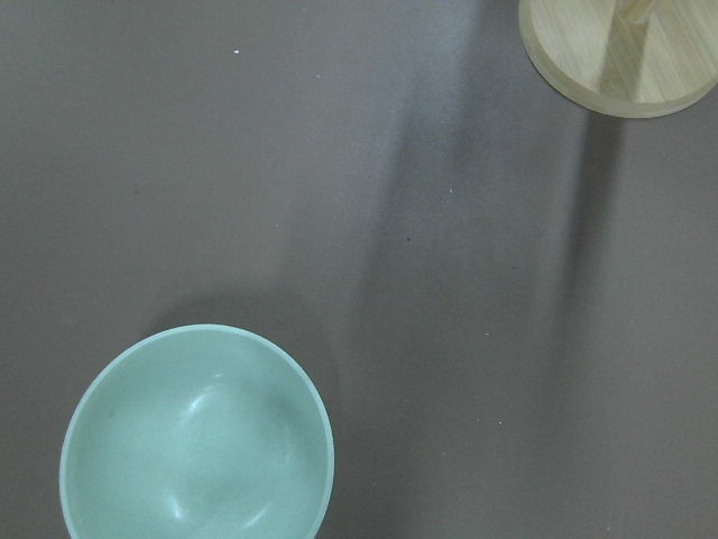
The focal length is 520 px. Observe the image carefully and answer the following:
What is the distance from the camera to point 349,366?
12.54 inches

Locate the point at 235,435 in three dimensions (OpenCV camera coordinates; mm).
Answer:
(-74, 99, 307)

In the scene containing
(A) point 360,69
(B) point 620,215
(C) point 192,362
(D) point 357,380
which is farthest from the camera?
(A) point 360,69

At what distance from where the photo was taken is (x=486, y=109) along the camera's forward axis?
1.170 ft

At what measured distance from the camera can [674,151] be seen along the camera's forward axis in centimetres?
34.7

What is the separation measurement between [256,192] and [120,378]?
0.142m

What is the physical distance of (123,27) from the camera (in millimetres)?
376

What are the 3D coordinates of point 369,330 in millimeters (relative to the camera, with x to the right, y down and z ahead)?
(6, 39, 323)

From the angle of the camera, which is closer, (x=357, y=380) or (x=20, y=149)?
(x=357, y=380)

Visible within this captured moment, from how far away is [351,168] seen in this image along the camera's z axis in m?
0.348

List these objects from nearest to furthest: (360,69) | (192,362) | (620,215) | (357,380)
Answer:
1. (192,362)
2. (357,380)
3. (620,215)
4. (360,69)

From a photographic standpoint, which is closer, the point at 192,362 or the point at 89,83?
the point at 192,362

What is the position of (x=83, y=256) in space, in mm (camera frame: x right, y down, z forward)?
(-180, -7, 336)

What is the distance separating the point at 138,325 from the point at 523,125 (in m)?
0.285

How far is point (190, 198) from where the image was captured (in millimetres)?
345

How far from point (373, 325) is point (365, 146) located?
12.1 centimetres

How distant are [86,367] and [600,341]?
317 millimetres

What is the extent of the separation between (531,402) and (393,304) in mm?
101

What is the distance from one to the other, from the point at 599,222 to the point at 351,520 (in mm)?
240

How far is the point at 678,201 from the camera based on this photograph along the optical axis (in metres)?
0.339

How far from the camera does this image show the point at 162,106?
1.184ft

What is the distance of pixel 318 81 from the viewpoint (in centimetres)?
36.3

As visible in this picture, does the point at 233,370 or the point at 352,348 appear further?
the point at 352,348
